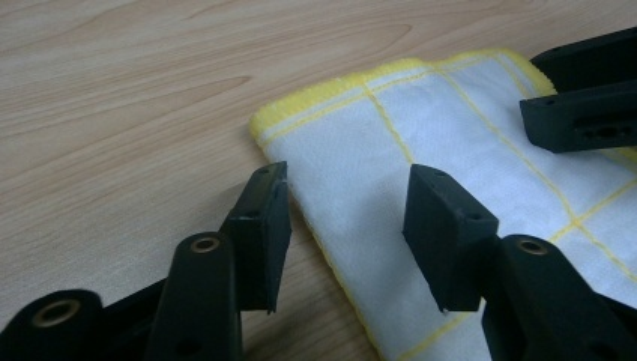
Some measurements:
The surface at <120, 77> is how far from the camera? Approx. 13.0 cm.
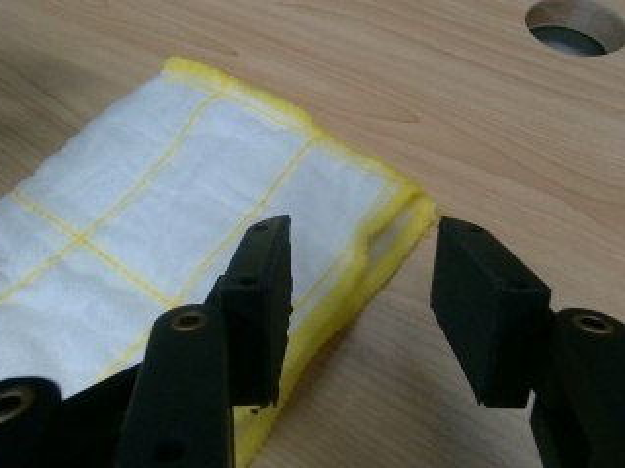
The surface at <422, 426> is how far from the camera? Approx. 12.3 cm.
